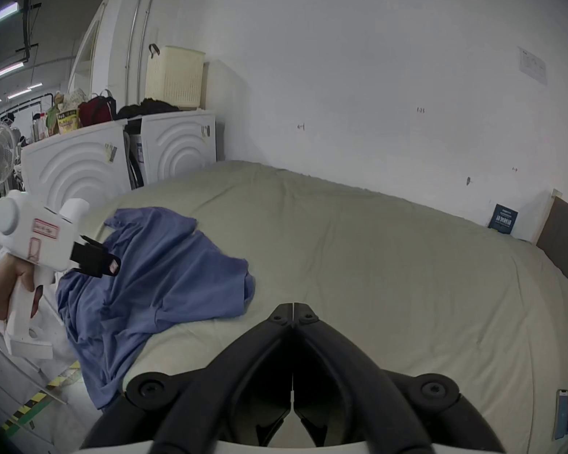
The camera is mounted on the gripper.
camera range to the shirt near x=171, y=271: 404 mm
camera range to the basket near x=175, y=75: 1022 mm
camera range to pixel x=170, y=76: 991 mm
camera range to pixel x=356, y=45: 755 mm
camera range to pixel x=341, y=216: 674 mm
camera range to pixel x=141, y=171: 943 mm
